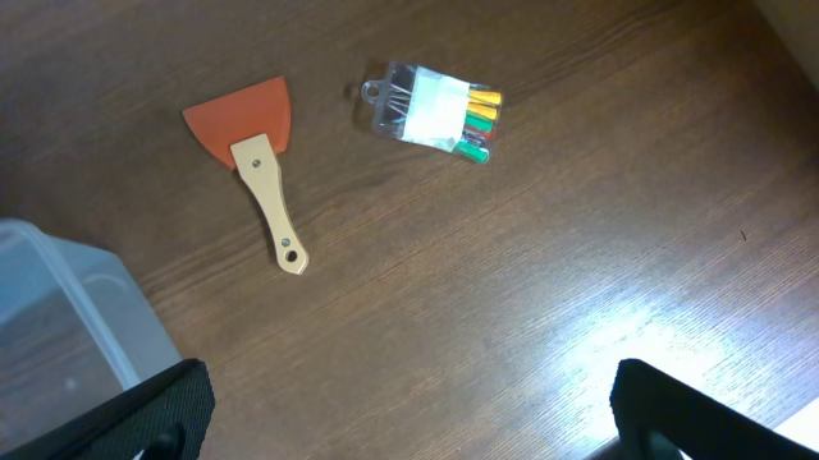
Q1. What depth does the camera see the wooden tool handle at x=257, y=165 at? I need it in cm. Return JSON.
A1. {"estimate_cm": 37.0}

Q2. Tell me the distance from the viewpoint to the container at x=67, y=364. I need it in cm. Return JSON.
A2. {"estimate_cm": 35.7}

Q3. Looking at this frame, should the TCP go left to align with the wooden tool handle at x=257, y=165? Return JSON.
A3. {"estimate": true}

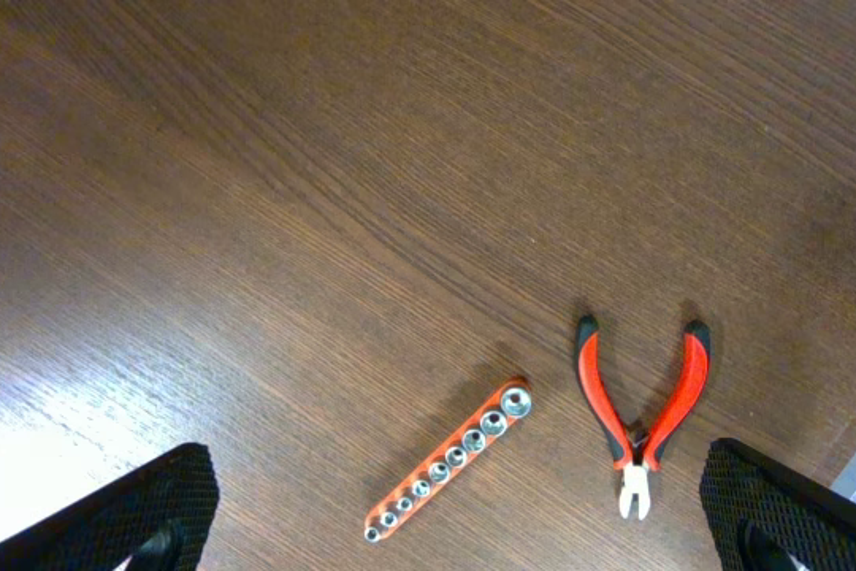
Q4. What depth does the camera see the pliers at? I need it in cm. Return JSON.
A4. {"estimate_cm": 27.6}

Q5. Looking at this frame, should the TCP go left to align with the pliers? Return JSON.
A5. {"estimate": false}

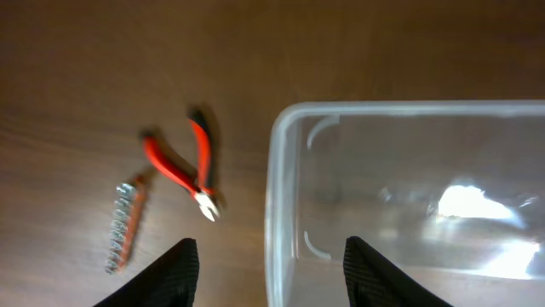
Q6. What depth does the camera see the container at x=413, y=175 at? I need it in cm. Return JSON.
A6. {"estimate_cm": 25.5}

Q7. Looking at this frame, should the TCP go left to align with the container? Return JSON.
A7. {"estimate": false}

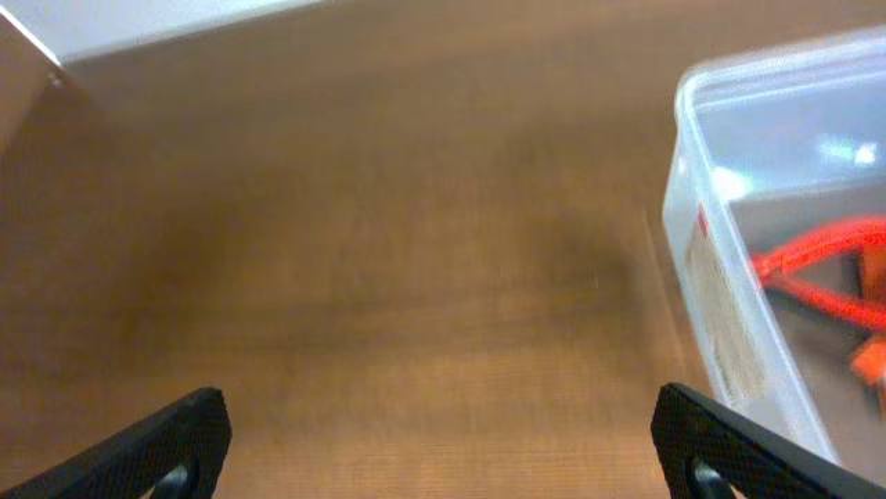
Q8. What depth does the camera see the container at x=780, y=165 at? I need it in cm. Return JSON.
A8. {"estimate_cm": 25.0}

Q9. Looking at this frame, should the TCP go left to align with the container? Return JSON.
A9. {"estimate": false}

